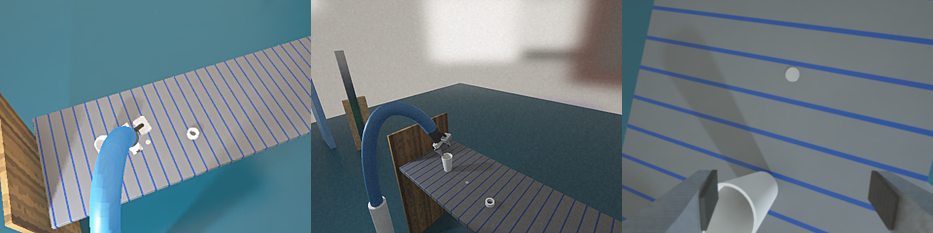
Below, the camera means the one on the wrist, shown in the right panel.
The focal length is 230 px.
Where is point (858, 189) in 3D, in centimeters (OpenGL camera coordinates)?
(11.3, -10.1, -31.5)

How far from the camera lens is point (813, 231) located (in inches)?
13.07

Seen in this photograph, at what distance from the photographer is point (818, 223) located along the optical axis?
1.083 ft

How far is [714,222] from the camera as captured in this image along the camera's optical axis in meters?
0.28

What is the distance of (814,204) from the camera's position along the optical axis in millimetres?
332

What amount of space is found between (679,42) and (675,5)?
0.235 ft

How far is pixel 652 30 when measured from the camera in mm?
429

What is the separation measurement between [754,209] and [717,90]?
0.714 ft

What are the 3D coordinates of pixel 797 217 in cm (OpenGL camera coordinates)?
(3.1, -15.0, -33.9)

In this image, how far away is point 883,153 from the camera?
307 millimetres

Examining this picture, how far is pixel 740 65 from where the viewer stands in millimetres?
372

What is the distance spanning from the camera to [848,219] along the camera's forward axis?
318mm

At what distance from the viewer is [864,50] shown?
1.037 feet

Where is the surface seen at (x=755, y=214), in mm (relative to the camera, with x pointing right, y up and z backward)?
(-24, -103, -239)
